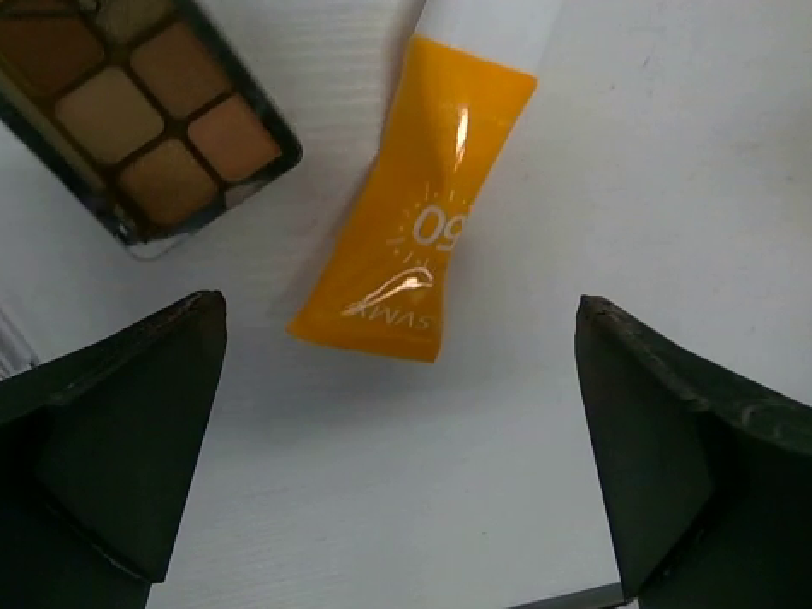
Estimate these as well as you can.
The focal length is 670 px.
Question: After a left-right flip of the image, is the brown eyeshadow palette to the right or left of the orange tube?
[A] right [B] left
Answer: A

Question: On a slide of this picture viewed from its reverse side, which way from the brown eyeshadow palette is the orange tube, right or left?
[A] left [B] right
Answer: A

